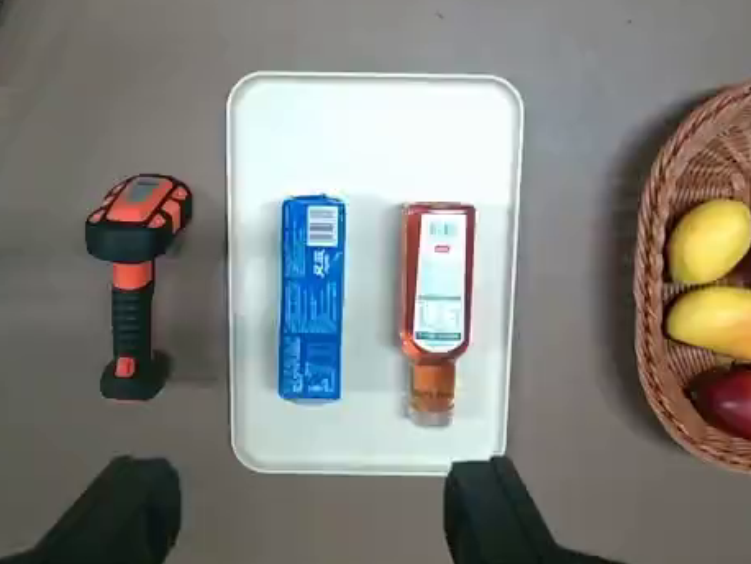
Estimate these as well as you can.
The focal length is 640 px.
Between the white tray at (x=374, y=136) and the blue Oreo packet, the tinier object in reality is the blue Oreo packet.
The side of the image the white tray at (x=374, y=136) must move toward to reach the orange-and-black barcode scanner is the left.
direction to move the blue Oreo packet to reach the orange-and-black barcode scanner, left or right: left
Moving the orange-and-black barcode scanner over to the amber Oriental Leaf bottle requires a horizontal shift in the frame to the right.
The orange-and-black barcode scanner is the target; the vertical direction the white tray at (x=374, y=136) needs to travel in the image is down.
